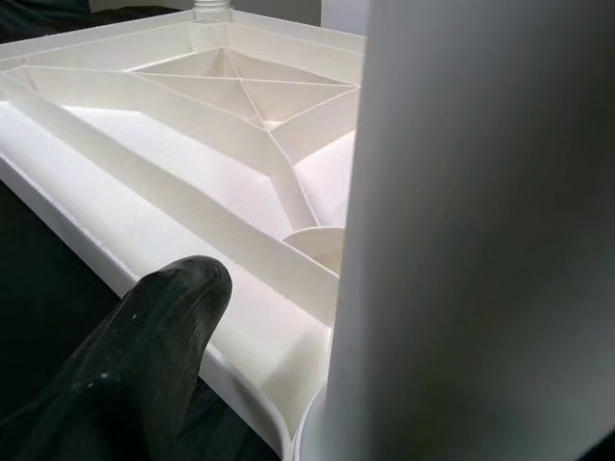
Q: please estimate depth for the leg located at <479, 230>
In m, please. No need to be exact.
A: approx. 0.06 m
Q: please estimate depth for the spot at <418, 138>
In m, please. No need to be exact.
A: approx. 0.07 m
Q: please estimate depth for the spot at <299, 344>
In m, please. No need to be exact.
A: approx. 0.13 m
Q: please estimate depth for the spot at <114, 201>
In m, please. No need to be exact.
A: approx. 0.20 m
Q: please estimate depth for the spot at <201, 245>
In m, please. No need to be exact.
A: approx. 0.16 m
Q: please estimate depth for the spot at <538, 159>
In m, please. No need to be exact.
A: approx. 0.04 m
